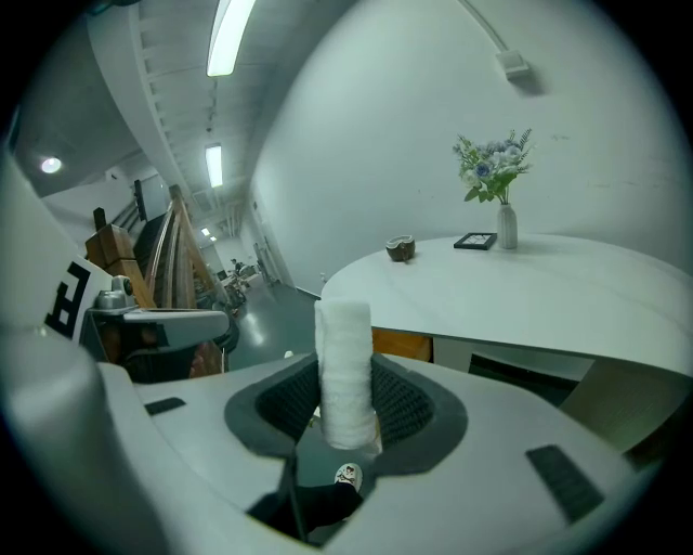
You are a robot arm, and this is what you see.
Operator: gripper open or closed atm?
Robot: closed around an object
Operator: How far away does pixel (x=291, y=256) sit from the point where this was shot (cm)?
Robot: Approximately 230 cm.
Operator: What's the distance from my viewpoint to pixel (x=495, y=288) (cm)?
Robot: Approximately 25 cm.
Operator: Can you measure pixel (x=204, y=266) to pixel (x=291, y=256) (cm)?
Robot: Approximately 132 cm.
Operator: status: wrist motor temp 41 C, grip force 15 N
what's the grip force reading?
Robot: 15 N
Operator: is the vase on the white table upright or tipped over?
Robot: upright
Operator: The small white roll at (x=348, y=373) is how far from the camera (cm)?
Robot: Approximately 9 cm.
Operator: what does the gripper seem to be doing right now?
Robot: It seems to be holding a white roll-shaped object, probably to move or place it.
